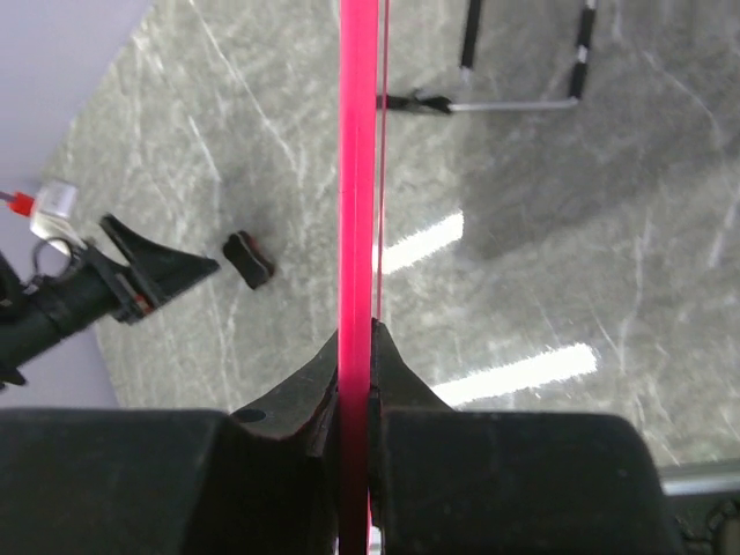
Actual length of the small red-and-black eraser at pixel (x=239, y=249), please. Round it. Reply in plain English.
=> around 0.07 meters
Camera distance of the small red-and-black eraser at pixel (x=239, y=249)? Round it. Reply in plain English.
=> 0.55 meters, roughly.
